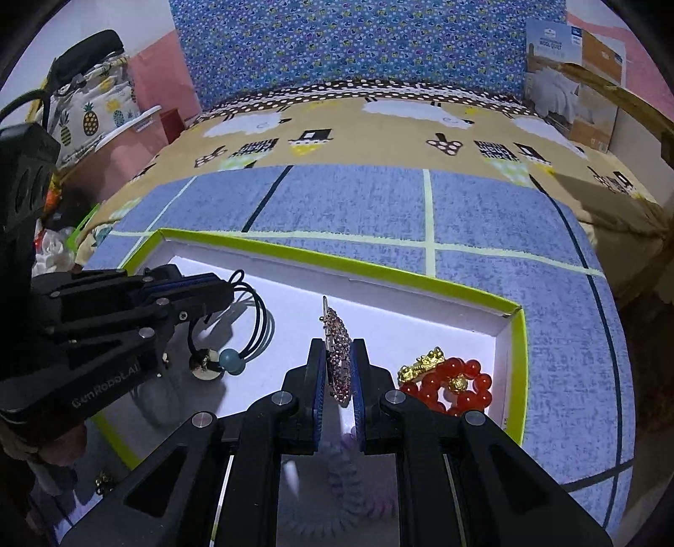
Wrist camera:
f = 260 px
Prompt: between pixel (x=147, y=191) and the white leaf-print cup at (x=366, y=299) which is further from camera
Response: no white leaf-print cup in this image

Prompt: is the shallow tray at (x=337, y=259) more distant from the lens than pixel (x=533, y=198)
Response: no

